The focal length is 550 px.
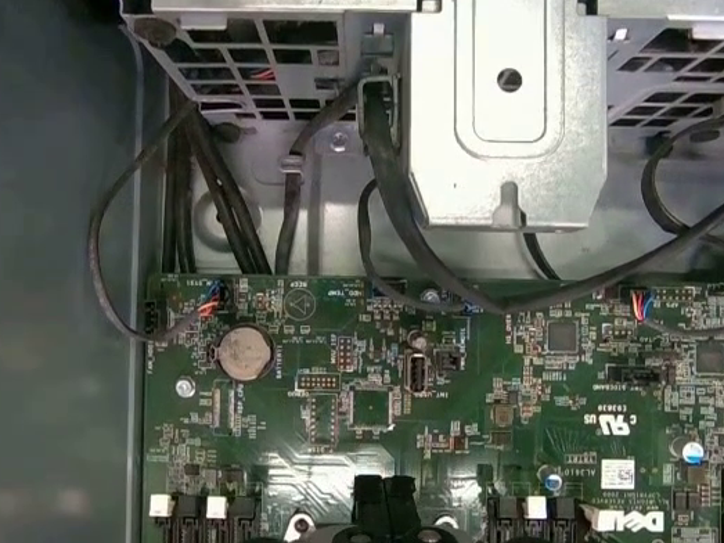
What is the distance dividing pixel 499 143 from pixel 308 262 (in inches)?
4.45

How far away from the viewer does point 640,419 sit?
0.696 feet

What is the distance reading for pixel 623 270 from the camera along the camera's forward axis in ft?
0.669

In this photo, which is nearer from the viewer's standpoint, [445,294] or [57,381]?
[57,381]

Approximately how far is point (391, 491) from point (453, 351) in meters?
0.077

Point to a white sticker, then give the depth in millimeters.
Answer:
[619, 474], 211 millimeters

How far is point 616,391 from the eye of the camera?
0.213 m

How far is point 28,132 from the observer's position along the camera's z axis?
0.137 meters

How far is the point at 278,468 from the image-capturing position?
0.210m

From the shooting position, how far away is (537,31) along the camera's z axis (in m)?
0.135

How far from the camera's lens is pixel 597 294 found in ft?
0.704

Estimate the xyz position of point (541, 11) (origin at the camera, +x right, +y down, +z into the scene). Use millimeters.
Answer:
(44, -63, 136)

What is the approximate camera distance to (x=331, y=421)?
0.692ft

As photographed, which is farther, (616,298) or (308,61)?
(616,298)

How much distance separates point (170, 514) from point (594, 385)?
0.546ft

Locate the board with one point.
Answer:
[465, 365]

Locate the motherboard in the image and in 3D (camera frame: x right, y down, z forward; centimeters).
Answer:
(522, 365), at (6.2, 3.6, 21.3)

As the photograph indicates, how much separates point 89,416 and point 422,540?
0.118m

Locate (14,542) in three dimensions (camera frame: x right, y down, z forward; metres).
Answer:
(-0.087, 0.068, 0.133)

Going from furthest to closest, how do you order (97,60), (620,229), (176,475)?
(620,229) → (176,475) → (97,60)
